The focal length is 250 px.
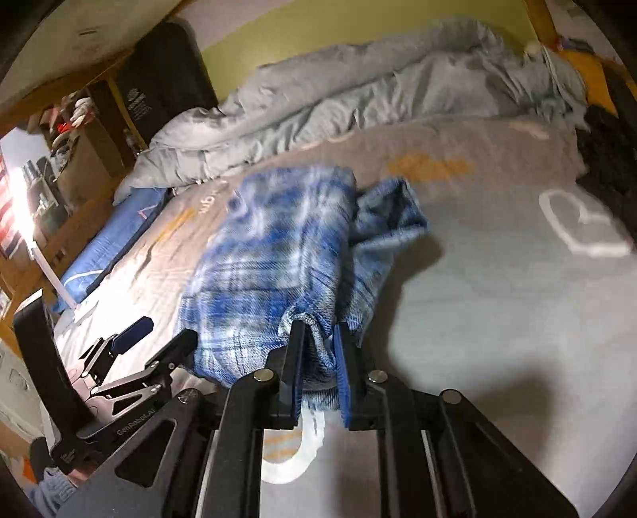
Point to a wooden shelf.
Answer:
(85, 214)

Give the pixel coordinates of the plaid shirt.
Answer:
(275, 255)

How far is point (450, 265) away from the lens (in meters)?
0.18

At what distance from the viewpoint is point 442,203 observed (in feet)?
0.83

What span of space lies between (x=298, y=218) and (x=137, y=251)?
625 millimetres

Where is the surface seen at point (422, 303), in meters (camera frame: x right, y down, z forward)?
(0.078, 0.028, 0.170)

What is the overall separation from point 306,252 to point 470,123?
512 millimetres

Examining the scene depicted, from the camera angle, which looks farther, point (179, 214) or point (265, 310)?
point (179, 214)

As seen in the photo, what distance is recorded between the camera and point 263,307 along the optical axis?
147 millimetres

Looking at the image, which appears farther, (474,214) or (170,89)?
(170,89)

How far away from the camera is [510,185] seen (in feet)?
0.74

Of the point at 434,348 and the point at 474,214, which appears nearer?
the point at 434,348

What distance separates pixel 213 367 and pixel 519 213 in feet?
1.04

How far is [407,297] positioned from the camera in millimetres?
181

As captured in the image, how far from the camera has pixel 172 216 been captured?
64.6 cm

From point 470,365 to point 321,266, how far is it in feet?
0.37

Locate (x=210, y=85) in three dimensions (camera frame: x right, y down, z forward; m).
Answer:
(-0.486, -0.820, 0.810)

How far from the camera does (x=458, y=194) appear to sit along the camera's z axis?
0.25 m

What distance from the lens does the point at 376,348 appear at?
162 millimetres
